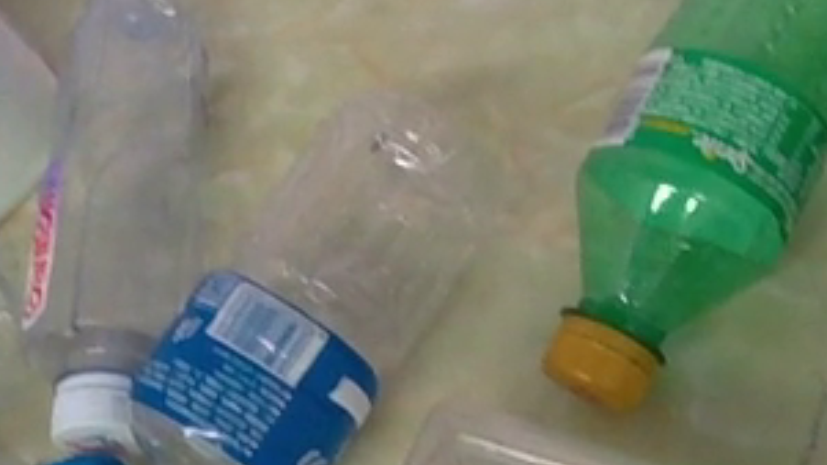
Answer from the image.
Hey, quick one: is the cap at [594, 361] or the green bottle the smaller object in real life?
Answer:
the cap
where is the cap at [594, 361] relative to the green bottle at [704, 166] in camera left/right, up/down, forward/back terms?
Answer:
left 2.7 cm; down 5.1 cm; forward 1.1 cm
